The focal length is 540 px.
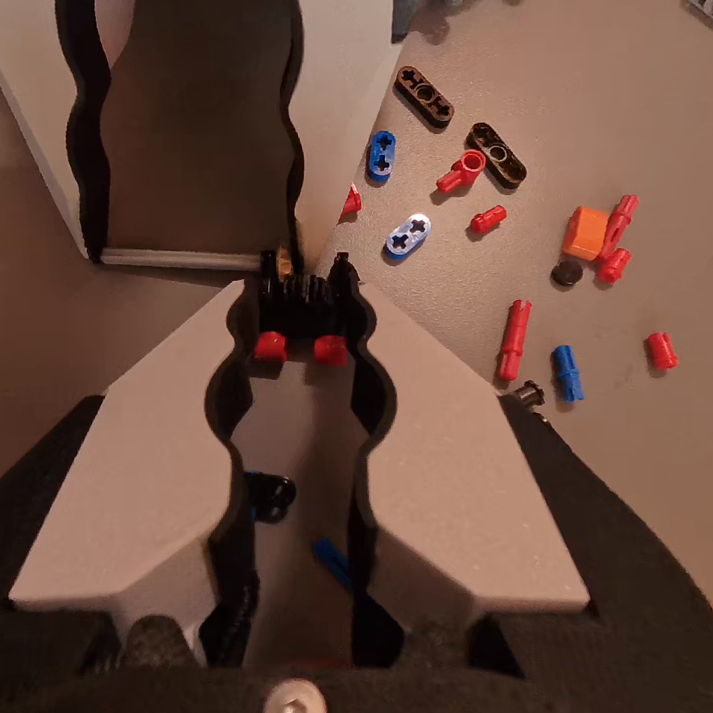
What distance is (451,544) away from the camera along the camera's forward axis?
0.07 meters

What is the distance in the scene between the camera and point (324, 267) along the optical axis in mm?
161

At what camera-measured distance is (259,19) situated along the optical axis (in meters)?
0.18

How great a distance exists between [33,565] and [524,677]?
0.187 feet

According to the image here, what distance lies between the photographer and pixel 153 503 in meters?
0.07

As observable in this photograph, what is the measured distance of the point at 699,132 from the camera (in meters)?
0.19

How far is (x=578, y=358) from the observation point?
16.4cm

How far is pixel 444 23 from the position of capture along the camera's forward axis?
185 millimetres

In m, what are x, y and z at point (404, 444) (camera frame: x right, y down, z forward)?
(0.006, 0.013, 0.086)

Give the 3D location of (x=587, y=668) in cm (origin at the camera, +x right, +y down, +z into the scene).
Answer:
(2.3, 3.2, 6.1)

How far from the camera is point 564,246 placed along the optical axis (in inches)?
6.75

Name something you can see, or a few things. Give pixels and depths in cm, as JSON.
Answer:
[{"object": "small black lego assembly", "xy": [295, 308], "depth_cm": 14.6}, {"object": "grey axle", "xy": [172, 256], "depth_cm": 14.8}]
